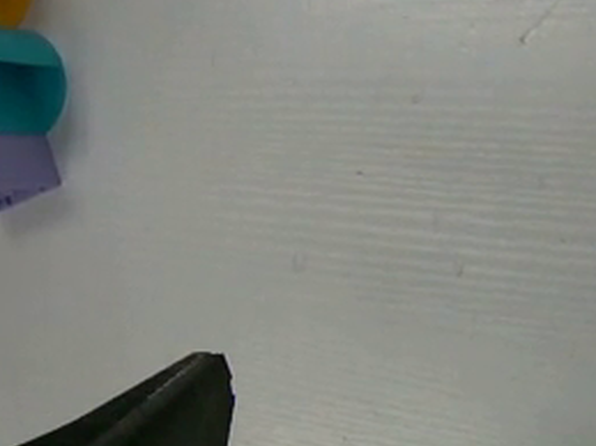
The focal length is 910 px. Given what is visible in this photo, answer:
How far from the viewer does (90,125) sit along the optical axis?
0.323 meters

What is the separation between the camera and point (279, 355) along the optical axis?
294 mm

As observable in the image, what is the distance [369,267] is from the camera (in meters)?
0.276

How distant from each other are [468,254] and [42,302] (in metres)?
0.161

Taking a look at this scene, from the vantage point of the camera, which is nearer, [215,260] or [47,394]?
[215,260]

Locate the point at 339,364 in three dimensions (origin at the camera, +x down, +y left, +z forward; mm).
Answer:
(44, -13, 284)

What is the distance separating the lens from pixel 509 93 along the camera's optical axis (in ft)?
0.821

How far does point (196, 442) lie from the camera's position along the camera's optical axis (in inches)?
5.38

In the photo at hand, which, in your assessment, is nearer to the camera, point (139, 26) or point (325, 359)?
point (325, 359)

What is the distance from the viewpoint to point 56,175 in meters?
0.330

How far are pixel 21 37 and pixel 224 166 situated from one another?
8.1cm

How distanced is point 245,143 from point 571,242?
0.108 meters

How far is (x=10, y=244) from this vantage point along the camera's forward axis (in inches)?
13.58

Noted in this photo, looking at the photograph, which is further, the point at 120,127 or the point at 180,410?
the point at 120,127

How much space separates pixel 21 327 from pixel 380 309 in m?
0.143

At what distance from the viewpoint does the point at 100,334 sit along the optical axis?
1.077ft

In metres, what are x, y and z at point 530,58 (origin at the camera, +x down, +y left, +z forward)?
(-0.046, -0.065, 0.247)

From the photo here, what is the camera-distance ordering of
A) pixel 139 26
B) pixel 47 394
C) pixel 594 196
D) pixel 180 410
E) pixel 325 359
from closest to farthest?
pixel 180 410 < pixel 594 196 < pixel 325 359 < pixel 139 26 < pixel 47 394

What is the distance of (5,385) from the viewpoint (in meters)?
0.352

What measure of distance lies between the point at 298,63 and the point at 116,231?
8.9 centimetres

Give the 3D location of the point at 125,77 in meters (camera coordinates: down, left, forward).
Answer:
(-0.048, 0.056, 0.314)

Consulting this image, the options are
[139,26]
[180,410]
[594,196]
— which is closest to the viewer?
[180,410]

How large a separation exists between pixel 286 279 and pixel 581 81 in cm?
11.0
